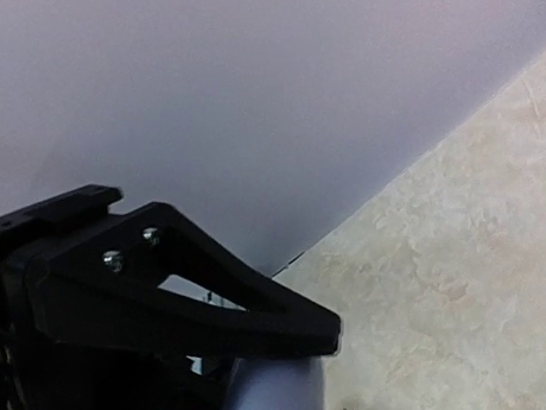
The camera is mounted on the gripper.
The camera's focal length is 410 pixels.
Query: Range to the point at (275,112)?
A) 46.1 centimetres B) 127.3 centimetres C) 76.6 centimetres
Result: A) 46.1 centimetres
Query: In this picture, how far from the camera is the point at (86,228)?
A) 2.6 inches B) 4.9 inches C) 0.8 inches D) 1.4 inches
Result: B) 4.9 inches
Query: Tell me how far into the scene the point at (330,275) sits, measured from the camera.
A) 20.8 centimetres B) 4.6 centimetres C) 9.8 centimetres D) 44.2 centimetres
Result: D) 44.2 centimetres
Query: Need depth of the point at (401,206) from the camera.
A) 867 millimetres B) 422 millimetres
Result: B) 422 millimetres
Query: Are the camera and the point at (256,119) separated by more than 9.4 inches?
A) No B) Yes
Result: B) Yes
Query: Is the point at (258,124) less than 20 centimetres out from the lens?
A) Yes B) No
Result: B) No
